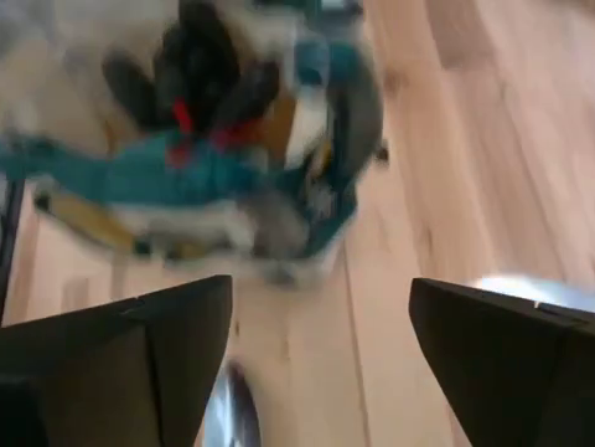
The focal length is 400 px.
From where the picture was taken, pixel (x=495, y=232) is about 250 mm away.
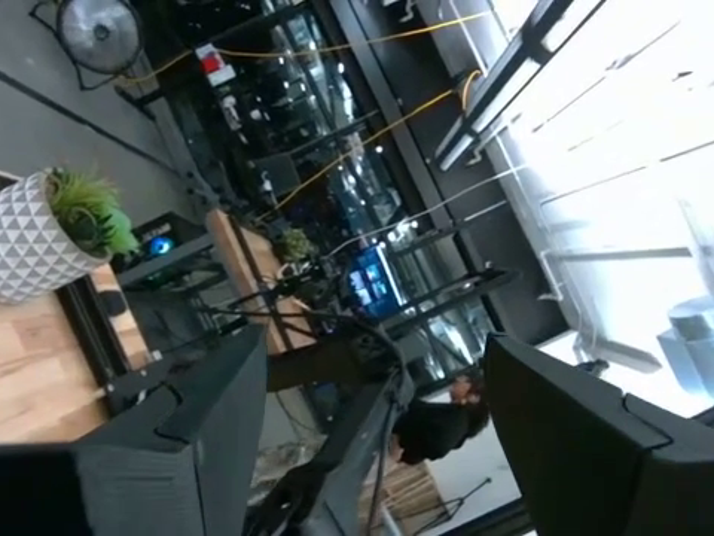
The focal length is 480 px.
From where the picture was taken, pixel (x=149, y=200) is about 4040 mm away.
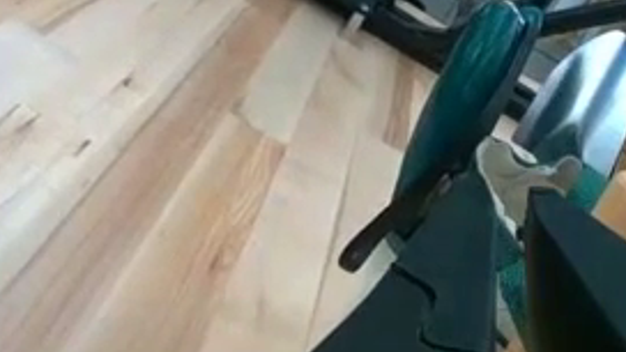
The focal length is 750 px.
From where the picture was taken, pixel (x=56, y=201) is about 366 mm away.
